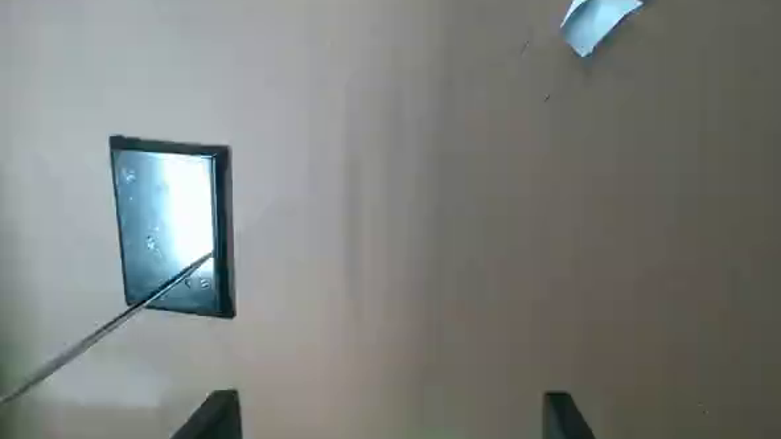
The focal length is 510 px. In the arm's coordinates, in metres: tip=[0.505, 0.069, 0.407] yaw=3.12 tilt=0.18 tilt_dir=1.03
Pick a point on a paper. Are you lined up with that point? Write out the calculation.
Paper: pixel (595, 13)
Where the gripper would land: (453, 165)
Offset right in the image ~ 0.135 m
Offset up in the image ~ 0.149 m
Image right, in the arm's axes = (cos(yaw), sin(yaw)) = (cos(3.12), sin(3.12)) = (-1.000, 0.022)
Image up, in the arm's axes = (-sin(yaw), cos(yaw)) = (-0.022, -1.000)
Move = offset right * image right + offset up * image up = 0.135 * (-1.000, 0.022) + 0.149 * (-0.022, -1.000) = (-0.138, -0.146) m
New position = tip + move = (0.505, 0.069) + (-0.138, -0.146) = (0.367, -0.077) m
Distance to move = sqrt((-0.138)**2 + (-0.146)**2) = 0.201 m
Lined up (within 0.02 m)? 0.201 >= 0.02, so no
